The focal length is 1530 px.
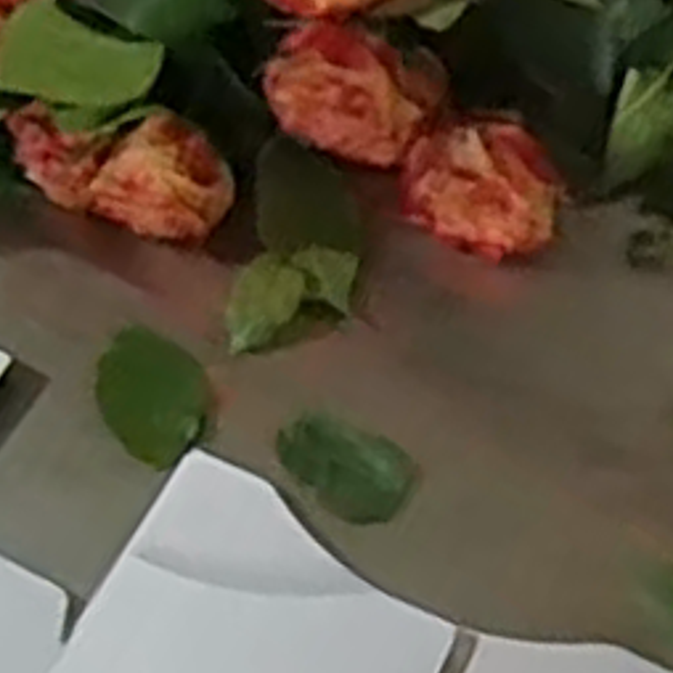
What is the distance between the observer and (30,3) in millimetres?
538

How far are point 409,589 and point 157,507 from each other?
0.300 feet

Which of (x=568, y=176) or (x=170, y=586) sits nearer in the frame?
(x=170, y=586)

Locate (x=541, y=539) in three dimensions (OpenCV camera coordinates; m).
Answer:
(0.071, 0.070, 0.525)

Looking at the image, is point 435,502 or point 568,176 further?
point 568,176

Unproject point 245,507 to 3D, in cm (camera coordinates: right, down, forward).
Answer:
(-3.1, 5.8, 52.9)

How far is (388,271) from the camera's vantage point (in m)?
0.578

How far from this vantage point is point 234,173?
1.916 ft

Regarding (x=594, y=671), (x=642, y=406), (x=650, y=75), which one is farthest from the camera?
(x=650, y=75)

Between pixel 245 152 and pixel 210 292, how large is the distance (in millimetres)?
57

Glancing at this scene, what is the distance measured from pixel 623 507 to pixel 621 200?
0.420 ft

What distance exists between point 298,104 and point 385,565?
0.162 meters

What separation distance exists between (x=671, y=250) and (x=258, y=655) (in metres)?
0.217

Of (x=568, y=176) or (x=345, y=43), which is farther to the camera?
(x=568, y=176)

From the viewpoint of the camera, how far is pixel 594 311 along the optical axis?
0.564m

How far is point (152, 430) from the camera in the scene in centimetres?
54.8

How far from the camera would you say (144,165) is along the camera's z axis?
0.563 m

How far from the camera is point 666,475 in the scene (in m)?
0.532

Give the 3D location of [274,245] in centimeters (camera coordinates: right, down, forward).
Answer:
(-2.3, -3.5, 58.1)

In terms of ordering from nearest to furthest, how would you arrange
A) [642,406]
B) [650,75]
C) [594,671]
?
1. [594,671]
2. [642,406]
3. [650,75]

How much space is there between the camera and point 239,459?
54.1 cm

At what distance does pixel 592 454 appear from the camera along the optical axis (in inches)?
21.20

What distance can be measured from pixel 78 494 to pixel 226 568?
0.203 feet
